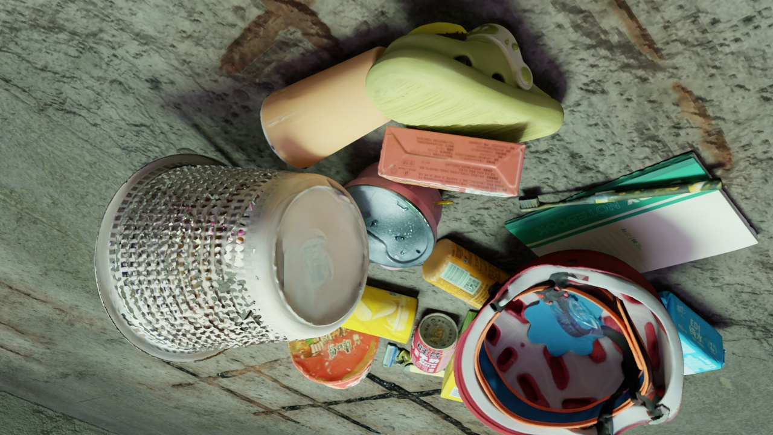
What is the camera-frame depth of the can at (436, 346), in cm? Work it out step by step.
Edge pixels: (442, 313), (425, 372)
Real size parallel to the image plane ≈ 9.5 cm
Apparent size = √((442 − 425)² + (372 − 313)²) = 61 px
Focal length ≈ 550 px
Depth = focal length × real size / apparent size = 550 × 9.5 / 61 = 85.7 cm
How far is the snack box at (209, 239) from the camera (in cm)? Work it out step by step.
Edge pixels: (178, 215), (249, 215)
Real size parallel to the image plane ≈ 9.9 cm
Apparent size = 249 − 178 = 71 px
Depth = focal length × real size / apparent size = 550 × 9.9 / 71 = 76.7 cm
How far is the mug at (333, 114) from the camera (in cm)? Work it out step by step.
Edge pixels: (261, 105), (383, 51)
Real size parallel to the image plane ≈ 12.0 cm
Apparent size = √((383 − 261)² + (105 − 51)²) = 133 px
Depth = focal length × real size / apparent size = 550 × 12.0 / 133 = 49.6 cm
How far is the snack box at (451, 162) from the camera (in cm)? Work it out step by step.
Edge pixels: (380, 152), (521, 173)
Real size parallel to the image plane ≈ 12.8 cm
Apparent size = √((521 − 380)² + (173 − 152)²) = 143 px
Depth = focal length × real size / apparent size = 550 × 12.8 / 143 = 49.2 cm
